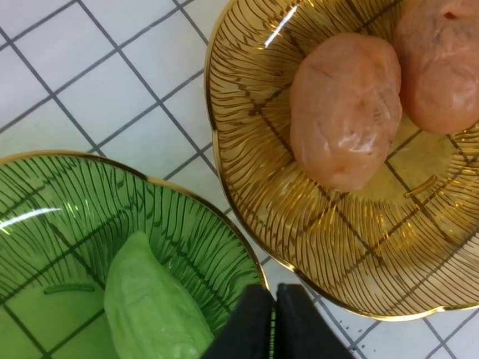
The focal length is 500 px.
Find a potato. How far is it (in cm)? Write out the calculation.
Pixel: (344, 99)
Opposite edges: (346, 33), (346, 190)
Apparent size = 190 − 33 = 157 px
True size ≈ 9.1 cm
Depth = focal length × true size / apparent size = 500 × 9.1 / 157 = 29.0 cm
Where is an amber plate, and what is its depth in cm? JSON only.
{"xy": [423, 245], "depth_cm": 33.9}
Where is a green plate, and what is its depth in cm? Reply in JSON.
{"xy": [19, 230], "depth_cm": 28.7}
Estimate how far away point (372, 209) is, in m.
0.34
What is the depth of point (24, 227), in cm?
28.7
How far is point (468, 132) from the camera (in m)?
0.35
